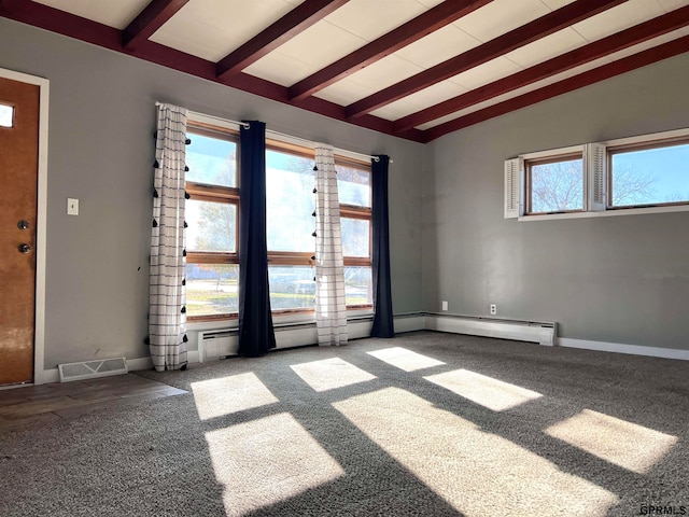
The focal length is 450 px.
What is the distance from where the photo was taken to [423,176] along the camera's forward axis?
21.0ft

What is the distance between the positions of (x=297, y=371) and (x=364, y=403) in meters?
1.00

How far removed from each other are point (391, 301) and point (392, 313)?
161 mm

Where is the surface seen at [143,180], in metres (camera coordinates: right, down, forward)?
(-1.68, -0.65, 3.75)

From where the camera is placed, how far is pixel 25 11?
10.5 feet

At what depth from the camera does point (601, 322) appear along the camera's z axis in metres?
4.79

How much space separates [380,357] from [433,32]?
295 centimetres

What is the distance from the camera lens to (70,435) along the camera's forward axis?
2.22 m

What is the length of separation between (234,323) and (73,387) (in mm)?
1460

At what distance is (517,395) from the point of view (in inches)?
118

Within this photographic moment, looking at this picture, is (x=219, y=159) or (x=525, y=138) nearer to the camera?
(x=219, y=159)

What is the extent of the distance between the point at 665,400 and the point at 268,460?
8.53 feet

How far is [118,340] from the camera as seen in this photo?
3.59m

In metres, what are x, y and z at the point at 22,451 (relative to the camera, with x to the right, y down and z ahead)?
(-1.45, 0.87, 2.02)

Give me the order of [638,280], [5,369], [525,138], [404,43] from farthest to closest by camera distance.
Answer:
[525,138] > [638,280] > [404,43] > [5,369]

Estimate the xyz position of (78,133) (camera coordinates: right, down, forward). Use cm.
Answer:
(-203, -96, 342)

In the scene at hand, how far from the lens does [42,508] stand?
1.54 meters

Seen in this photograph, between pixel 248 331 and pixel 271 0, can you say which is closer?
pixel 271 0

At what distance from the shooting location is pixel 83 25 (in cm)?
343

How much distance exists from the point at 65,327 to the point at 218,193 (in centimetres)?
168

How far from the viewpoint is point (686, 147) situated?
4.39 metres

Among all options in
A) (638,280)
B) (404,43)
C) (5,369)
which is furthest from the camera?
(638,280)

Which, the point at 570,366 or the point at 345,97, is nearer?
the point at 570,366
